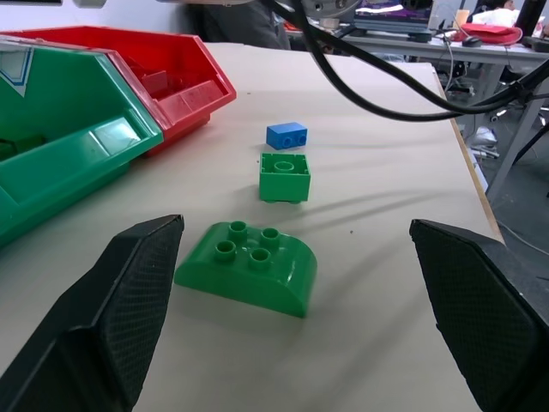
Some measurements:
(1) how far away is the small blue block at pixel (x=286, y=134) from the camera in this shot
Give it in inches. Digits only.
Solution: 11.3
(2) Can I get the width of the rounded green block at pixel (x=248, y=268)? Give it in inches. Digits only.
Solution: 1.4
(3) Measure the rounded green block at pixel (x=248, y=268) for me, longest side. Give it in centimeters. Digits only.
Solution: 5.7
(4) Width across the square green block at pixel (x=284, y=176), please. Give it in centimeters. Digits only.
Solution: 3.1
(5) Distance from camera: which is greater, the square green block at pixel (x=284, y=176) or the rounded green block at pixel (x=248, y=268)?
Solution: square green block
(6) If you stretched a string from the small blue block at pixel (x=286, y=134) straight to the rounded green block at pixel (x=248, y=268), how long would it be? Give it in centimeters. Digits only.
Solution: 16.8
